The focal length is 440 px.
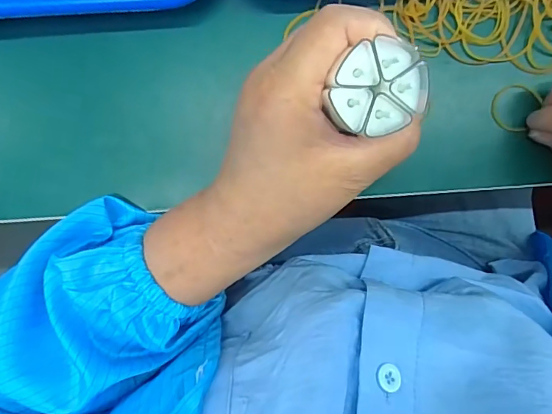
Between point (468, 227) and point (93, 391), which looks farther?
point (468, 227)

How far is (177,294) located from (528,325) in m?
0.188

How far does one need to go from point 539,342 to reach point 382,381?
9.2 centimetres

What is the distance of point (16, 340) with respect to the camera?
9.31 inches

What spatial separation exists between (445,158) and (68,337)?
236mm

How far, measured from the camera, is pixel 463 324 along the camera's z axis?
0.224m

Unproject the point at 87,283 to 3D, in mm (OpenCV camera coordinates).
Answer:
(-95, 39, 241)

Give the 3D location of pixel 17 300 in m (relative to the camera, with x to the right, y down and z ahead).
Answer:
(-0.129, 0.047, 0.245)

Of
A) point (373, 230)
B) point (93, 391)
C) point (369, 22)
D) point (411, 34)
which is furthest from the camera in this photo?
point (373, 230)

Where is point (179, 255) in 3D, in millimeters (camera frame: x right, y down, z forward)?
(-48, 24, 233)

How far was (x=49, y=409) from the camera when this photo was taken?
9.01 inches

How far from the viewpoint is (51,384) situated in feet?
0.768

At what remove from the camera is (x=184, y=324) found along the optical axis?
0.268 m

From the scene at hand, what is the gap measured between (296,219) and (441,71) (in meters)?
0.147

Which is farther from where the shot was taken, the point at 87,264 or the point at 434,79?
the point at 434,79

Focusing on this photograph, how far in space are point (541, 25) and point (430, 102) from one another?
0.088 meters

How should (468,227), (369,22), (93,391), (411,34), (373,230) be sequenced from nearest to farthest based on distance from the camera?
1. (369,22)
2. (93,391)
3. (411,34)
4. (373,230)
5. (468,227)

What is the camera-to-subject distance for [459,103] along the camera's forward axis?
27.3cm

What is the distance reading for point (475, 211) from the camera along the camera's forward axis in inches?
16.17

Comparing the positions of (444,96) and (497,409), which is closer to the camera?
(497,409)

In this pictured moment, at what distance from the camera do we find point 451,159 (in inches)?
10.93

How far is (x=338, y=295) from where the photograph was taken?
22.1cm
